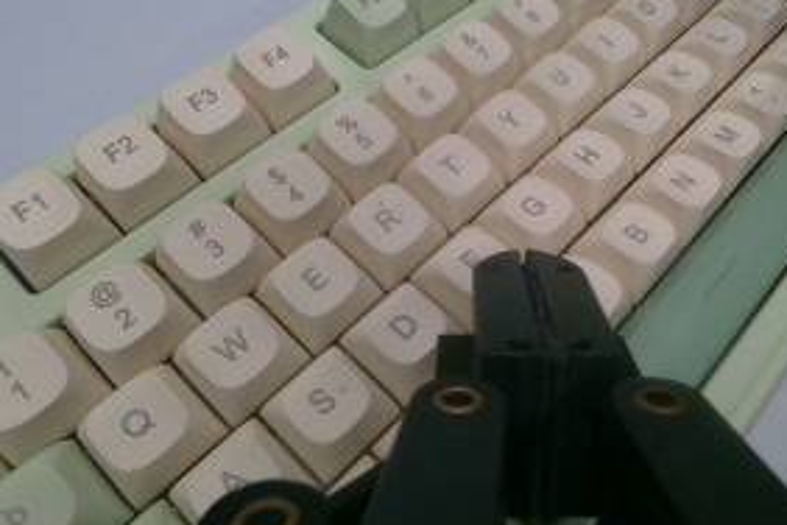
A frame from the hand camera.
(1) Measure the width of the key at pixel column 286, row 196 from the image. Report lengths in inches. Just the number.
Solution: 0.7
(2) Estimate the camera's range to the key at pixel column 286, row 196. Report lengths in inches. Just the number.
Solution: 4.7
